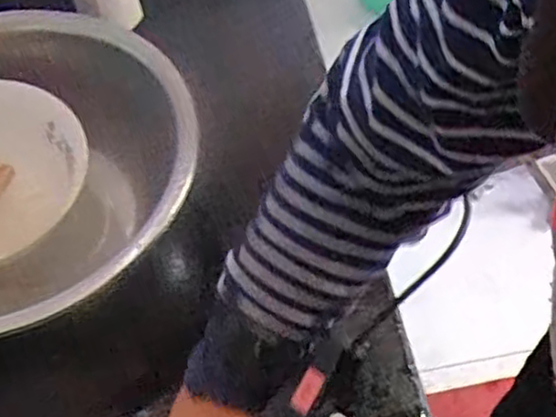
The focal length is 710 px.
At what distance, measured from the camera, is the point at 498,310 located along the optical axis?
1307 millimetres

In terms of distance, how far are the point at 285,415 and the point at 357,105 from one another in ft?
0.62

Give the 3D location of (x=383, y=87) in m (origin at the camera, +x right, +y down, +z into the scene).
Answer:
(0.051, -0.058, 0.344)

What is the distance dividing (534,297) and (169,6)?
0.84 m

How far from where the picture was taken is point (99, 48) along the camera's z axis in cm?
68.2

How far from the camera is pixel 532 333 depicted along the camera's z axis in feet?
4.34

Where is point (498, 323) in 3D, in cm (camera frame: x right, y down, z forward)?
(41.4, 21.7, 131.1)

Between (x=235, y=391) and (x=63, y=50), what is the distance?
0.42 metres

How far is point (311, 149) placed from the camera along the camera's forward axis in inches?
15.91

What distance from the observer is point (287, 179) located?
425 mm

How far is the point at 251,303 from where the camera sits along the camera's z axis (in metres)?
0.43

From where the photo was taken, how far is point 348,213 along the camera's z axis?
16.18 inches

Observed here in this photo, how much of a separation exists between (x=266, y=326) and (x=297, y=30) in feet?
3.00

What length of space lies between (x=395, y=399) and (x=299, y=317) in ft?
0.64

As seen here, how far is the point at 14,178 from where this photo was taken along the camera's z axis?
72.8cm

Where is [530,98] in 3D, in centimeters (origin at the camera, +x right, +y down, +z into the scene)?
(8.7, -3.8, 24.5)

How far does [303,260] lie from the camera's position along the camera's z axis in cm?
42.4
